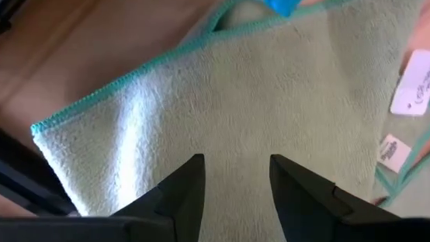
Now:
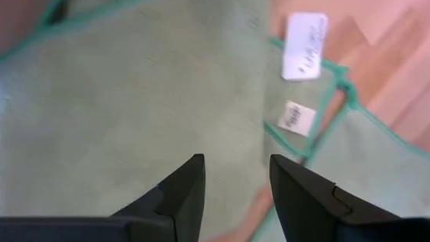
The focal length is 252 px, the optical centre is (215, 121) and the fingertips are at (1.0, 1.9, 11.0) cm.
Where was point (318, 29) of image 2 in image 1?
out of view
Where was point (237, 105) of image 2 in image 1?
[358, 133]
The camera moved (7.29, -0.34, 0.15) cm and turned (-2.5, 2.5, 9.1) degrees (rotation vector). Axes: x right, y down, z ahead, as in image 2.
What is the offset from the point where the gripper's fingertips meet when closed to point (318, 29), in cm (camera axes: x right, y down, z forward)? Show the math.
In image 1: out of view, so can't triangulate
Depth: about 19.6 cm
Right of the camera = (x - centre x) * depth / focal length = (318 - 215) * 19.6 / 252 = 8.0 cm
Down from the camera = (y - centre y) * depth / focal length = (29 - 121) * 19.6 / 252 = -7.2 cm
Offset = (right, down, depth) - fingertips = (8.0, -7.2, 19.6) - (1.0, 1.9, 11.0) = (7.0, -9.1, 8.6) cm
Would the fingertips close on that exact spot? no
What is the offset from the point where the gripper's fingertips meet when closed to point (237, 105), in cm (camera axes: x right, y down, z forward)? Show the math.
In image 1: (358, 133)
Lens distortion: small
Corrected for the turn = (358, 133) rotated by (2.5, -2.5, -9.1) degrees = (343, 100)
Disparity in x = 343 - 237 = 106 px
Pixels from centre = 343 - 215 = 128 px
Depth = (focal length * move right - pixels from centre * move ahead) / disparity = (252 * 7.29 - 128 * 0.15) / 106 = (1837.08 - 19.2) / 106 = 1817.88 / 106 = 17.1 cm
Right of the camera = (x - centre x) * depth / focal length = (237 - 215) * 17.1 / 252 = 1.5 cm
Down from the camera = (y - centre y) * depth / focal length = (105 - 121) * 17.1 / 252 = -1.1 cm
Offset = (right, down, depth) - fingertips = (1.5, -1.1, 17.1) - (1.0, 1.9, 11.0) = (0.5, -3.0, 6.1) cm
Would the fingertips close on that exact spot? no
